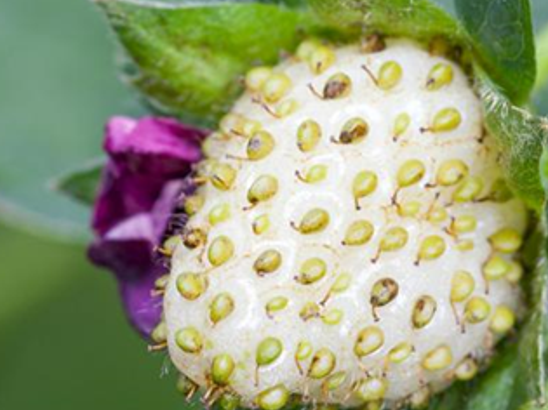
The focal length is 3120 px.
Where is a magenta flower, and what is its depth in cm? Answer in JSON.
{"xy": [141, 205], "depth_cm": 15.4}
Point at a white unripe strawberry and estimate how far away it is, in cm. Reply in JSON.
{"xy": [345, 237], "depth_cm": 14.7}
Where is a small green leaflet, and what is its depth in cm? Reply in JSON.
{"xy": [195, 47], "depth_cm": 15.5}
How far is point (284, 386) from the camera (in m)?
0.146
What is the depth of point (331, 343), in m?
0.146
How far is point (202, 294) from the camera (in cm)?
14.7
